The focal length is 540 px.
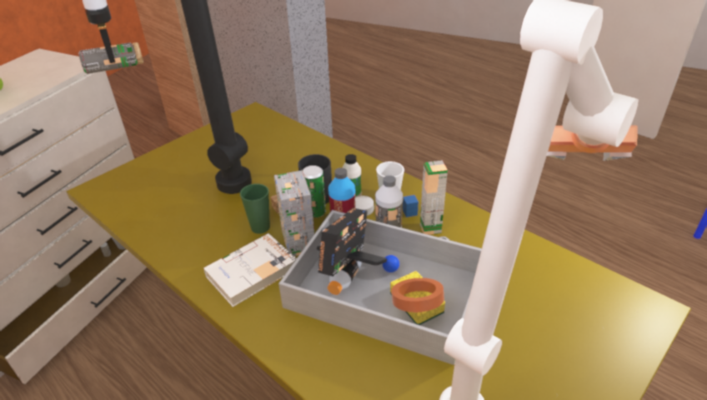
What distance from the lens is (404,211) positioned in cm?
140.6

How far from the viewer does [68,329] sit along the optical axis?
1.896 metres

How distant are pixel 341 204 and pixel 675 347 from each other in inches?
52.44

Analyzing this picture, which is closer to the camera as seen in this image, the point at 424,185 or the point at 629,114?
the point at 629,114

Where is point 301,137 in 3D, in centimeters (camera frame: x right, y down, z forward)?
(-16.5, -19.7, 172.4)

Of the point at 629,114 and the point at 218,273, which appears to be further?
the point at 218,273

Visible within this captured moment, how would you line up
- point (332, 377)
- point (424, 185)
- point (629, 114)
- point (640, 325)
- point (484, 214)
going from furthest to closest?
1. point (484, 214)
2. point (424, 185)
3. point (640, 325)
4. point (332, 377)
5. point (629, 114)

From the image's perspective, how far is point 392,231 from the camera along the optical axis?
1.265m

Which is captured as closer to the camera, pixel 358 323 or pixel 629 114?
pixel 629 114

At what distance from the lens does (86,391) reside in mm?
1774

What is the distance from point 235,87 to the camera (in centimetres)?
259.3

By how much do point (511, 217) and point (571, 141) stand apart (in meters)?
0.177

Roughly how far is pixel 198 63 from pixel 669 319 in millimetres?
1180

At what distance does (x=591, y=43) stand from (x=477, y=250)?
2.150 feet

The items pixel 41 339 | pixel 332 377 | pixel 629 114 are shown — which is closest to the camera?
pixel 629 114

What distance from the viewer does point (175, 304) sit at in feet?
6.745

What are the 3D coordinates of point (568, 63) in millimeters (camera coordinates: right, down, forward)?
(239, -152, 606)

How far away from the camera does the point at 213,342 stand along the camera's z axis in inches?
75.37

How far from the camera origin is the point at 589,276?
4.015 ft

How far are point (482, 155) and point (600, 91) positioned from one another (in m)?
2.196

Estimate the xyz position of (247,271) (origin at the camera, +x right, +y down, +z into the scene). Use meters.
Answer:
(-0.240, 0.161, 1.225)

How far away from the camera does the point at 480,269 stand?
30.12 inches

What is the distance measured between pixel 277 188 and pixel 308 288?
0.237m
